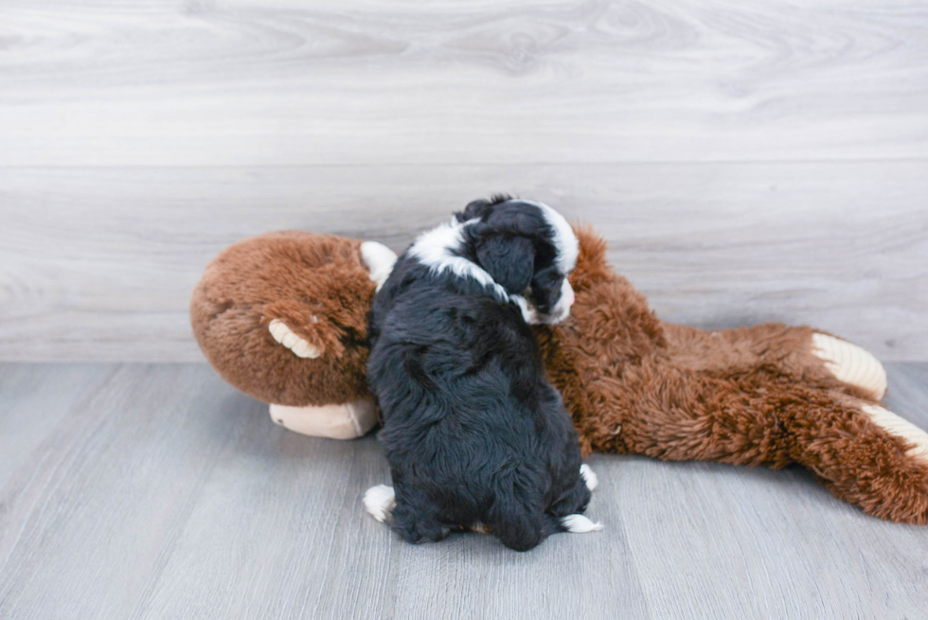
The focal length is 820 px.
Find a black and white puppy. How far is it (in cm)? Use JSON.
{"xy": [478, 380], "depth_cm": 68.8}
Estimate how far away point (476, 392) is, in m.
0.685
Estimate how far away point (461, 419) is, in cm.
68.0
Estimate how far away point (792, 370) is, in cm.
84.0
